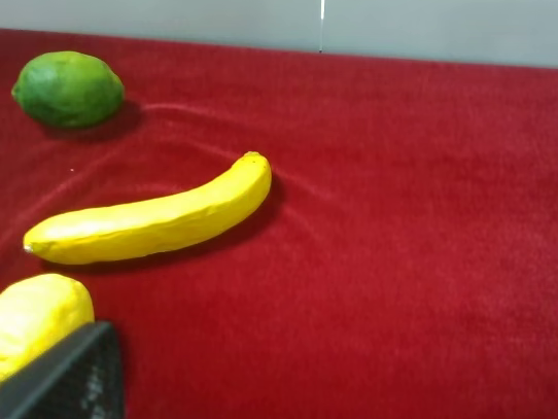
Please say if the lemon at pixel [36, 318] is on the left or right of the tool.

Left.

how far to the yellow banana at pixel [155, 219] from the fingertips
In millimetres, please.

~347 millimetres.

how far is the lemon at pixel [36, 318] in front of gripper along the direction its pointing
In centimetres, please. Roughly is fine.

~21 centimetres.

